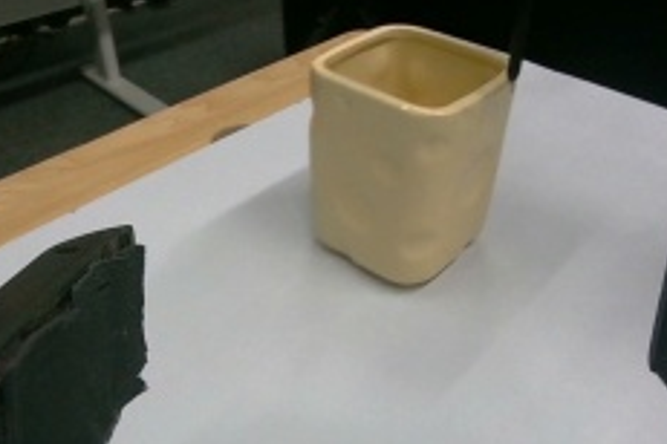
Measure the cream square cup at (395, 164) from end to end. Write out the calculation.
Physical size ≈ 13.5 cm
Endpoints: (374, 273), (422, 30)
Size in pixels = √((422 - 374)² + (273 - 30)²) = 248 px
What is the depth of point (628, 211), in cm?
40.6
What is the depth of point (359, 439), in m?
0.273
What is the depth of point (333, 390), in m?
0.292
